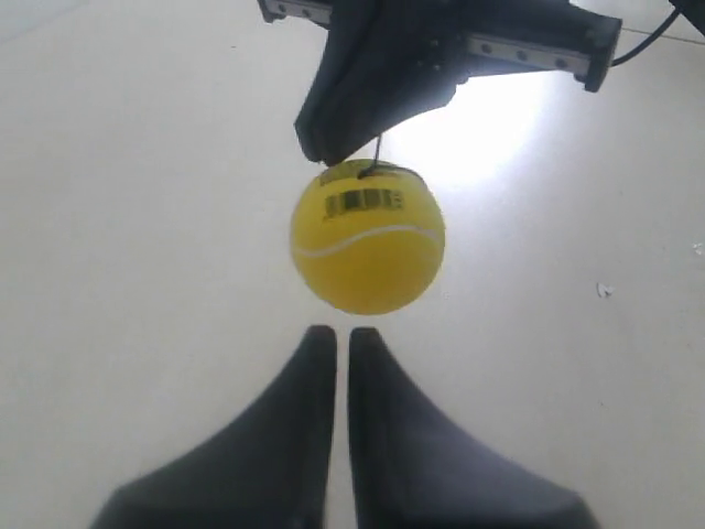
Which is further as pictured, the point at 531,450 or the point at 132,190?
the point at 132,190

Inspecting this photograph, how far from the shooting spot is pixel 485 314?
27.6cm

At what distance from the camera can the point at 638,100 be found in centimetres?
51.3

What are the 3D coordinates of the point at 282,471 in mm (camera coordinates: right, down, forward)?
(-8, 26, 62)

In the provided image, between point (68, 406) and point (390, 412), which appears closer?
point (390, 412)

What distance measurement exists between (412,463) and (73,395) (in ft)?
0.630

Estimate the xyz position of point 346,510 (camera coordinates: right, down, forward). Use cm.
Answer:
(-0.1, 9.5, 19.2)

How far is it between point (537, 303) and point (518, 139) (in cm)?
18.3

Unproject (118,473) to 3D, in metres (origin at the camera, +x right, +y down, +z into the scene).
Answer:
(-0.082, 0.082, 0.193)

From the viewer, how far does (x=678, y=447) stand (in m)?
0.231

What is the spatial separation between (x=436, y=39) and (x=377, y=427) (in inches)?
5.30

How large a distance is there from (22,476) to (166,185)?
0.583 ft

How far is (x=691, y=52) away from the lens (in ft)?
2.095

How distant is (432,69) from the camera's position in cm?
17.8

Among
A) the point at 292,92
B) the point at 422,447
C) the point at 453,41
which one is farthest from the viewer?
the point at 292,92

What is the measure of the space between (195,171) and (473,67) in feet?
0.684

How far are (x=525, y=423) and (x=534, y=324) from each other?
0.196 feet

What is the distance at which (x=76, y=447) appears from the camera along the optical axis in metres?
0.198

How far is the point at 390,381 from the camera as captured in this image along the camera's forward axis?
0.090 metres

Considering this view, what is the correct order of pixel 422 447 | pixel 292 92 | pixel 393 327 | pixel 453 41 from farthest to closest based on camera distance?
1. pixel 292 92
2. pixel 393 327
3. pixel 453 41
4. pixel 422 447

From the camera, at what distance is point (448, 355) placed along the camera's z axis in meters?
0.253

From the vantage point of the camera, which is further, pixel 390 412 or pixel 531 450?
pixel 531 450

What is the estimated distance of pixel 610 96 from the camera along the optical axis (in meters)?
0.513
